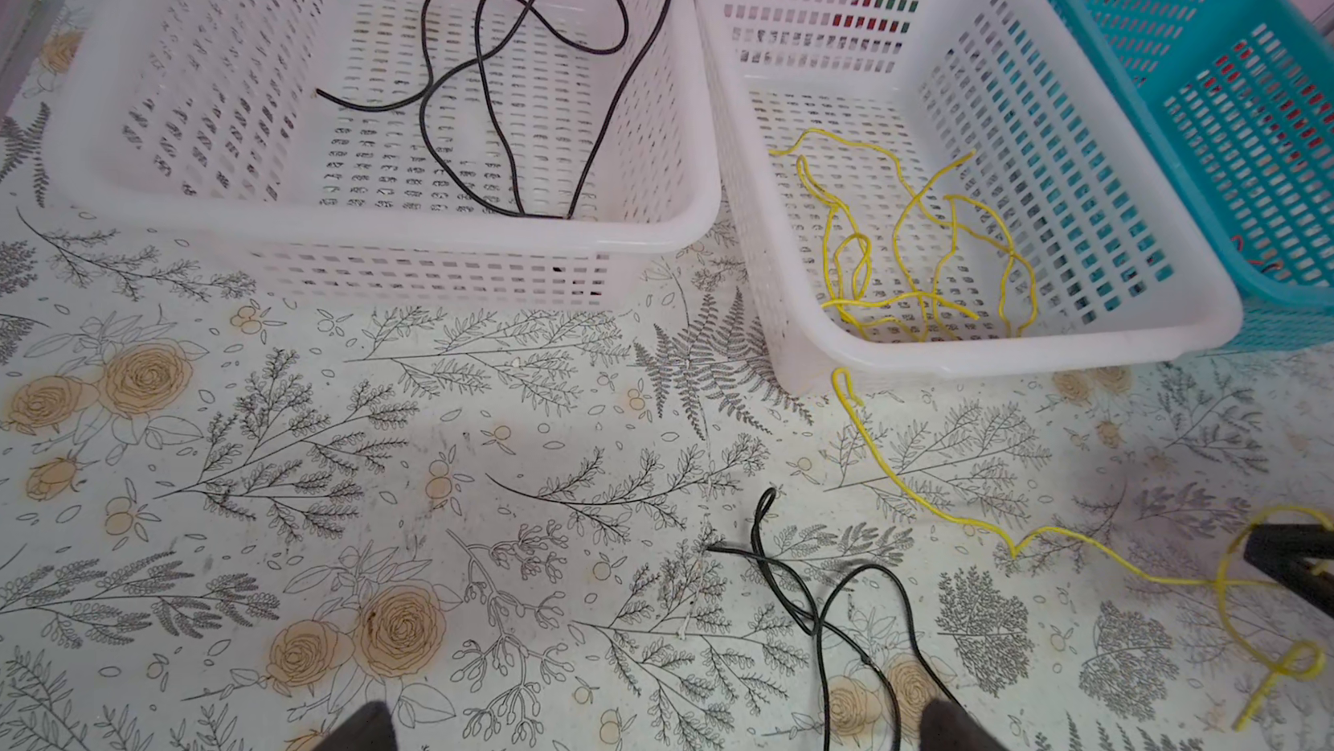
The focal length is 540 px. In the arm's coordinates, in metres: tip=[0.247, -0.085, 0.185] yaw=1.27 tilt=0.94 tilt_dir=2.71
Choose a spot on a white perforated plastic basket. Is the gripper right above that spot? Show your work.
White perforated plastic basket: pixel (248, 8)
Where the gripper would land: (592, 723)
Offset right in the image ≈ -0.213 m
Offset up in the image ≈ 0.340 m
Image right, in the arm's axes = (cos(yaw), sin(yaw)) = (cos(1.27), sin(1.27)) = (0.296, 0.955)
Image up, in the arm's axes = (-sin(yaw), cos(yaw)) = (-0.955, 0.296)
Move = offset right × image right + offset up × image up = -0.213 × (0.296, 0.955) + 0.340 × (-0.955, 0.296) = (-0.388, -0.103) m
Goal = tip + move = (0.247, -0.085) + (-0.388, -0.103) = (-0.141, -0.188) m
Distance to move = √((-0.388)² + (-0.103)²) = 0.401 m
Lined up (within 0.02 m)? 0.401 ≥ 0.02, so no
